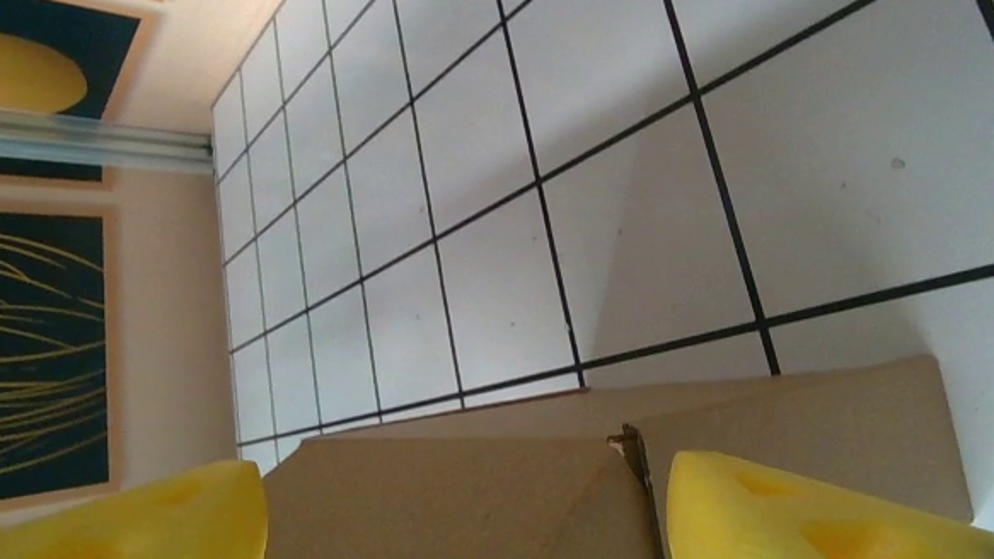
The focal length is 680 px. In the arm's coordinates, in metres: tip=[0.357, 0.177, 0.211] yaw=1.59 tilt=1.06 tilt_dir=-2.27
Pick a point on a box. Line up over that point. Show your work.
Box: at (507, 522)
Where the gripper would land: (974, 398)
Error right in the image ~ -0.027 m
Error up in the image ~ -0.014 m
Image right, in the arm's axes = (cos(yaw), sin(yaw)) = (cos(1.59), sin(1.59)) = (-0.019, 1.000)
Image up, in the arm's axes = (-sin(yaw), cos(yaw)) = (-1.000, -0.019)
Move = error right * image right + error up * image up = -0.027 * (-0.019, 1.000) + (-0.014) * (-1.000, -0.019) = (0.015, -0.027) m
Target = tip + move = (0.357, 0.177) + (0.015, -0.027) = (0.372, 0.150) m
Length of the move = sqrt(0.015**2 + (-0.027)**2) = 0.031 m
Lined up to begin with (within 0.02 m)? 0.031 >= 0.02, so no
